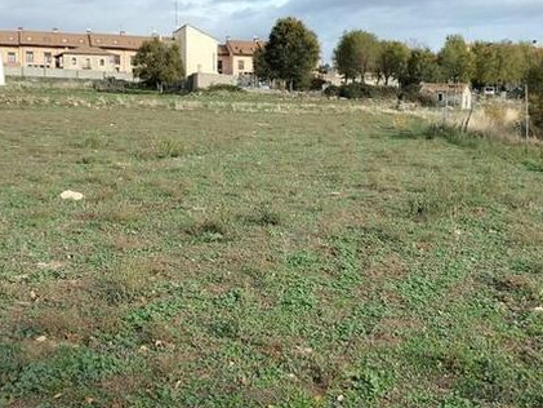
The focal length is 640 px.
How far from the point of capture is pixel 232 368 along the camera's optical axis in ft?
12.9

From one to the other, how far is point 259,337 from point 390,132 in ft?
71.3

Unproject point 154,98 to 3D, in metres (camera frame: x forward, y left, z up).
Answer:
(49.79, 8.69, 7.90)

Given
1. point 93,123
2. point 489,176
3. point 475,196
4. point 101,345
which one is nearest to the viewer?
point 101,345

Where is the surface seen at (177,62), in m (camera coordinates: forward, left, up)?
(69.49, 9.75, 14.88)

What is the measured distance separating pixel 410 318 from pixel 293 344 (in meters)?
1.01

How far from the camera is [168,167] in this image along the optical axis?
13065 mm

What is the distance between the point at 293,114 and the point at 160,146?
80.8 ft

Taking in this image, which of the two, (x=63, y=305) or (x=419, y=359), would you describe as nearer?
(x=419, y=359)

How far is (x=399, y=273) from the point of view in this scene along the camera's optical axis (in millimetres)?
5902

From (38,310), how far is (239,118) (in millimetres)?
28335

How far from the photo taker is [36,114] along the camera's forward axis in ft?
102

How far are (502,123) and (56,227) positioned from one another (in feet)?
60.3

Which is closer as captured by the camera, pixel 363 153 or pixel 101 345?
pixel 101 345

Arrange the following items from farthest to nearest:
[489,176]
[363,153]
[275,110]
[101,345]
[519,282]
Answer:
[275,110] > [363,153] > [489,176] > [519,282] > [101,345]

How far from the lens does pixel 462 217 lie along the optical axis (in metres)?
8.38

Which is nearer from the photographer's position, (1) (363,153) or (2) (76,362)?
(2) (76,362)

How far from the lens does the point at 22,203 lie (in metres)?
9.04

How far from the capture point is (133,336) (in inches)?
176

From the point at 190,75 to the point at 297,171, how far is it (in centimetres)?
6684

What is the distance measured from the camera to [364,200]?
9681 millimetres

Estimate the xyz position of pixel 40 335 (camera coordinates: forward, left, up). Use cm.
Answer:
(451, 152, -87)

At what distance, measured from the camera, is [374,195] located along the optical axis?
10.2m
